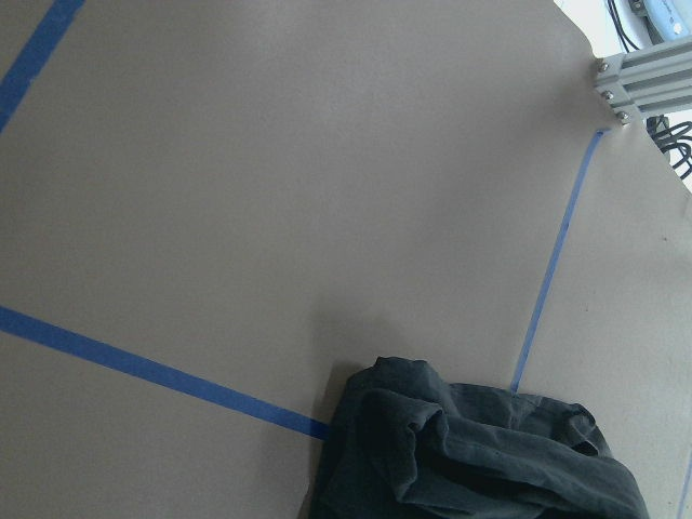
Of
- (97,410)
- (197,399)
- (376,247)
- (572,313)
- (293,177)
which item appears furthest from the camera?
(572,313)

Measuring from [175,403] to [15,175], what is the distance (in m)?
0.133

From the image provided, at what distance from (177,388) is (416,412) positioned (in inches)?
5.13

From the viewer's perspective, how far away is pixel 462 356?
15.18 inches

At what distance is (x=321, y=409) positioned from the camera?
0.316 m

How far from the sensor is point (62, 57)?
230mm

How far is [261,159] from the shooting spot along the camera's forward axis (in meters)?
0.287

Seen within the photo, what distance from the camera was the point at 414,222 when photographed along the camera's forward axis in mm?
354

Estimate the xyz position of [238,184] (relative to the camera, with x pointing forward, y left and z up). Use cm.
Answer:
(28.0, 6.0, 4.4)

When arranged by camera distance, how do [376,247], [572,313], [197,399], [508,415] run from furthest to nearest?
[572,313]
[508,415]
[376,247]
[197,399]

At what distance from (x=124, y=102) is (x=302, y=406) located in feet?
0.641

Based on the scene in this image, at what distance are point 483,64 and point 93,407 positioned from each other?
0.351m

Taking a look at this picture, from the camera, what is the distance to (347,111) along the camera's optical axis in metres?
0.319

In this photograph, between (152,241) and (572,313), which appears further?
(572,313)

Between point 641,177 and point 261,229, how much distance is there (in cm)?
44.5

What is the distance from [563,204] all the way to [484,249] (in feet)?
0.374

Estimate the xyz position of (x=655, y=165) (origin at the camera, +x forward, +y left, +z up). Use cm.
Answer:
(55.2, -34.1, 10.6)

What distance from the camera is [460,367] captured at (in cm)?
38.4

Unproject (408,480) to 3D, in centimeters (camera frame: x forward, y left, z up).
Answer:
(28.4, -3.5, -12.3)

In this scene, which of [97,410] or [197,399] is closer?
[97,410]

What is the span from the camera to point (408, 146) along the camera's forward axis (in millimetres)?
349

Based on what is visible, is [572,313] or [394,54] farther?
[572,313]

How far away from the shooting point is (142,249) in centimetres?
25.3
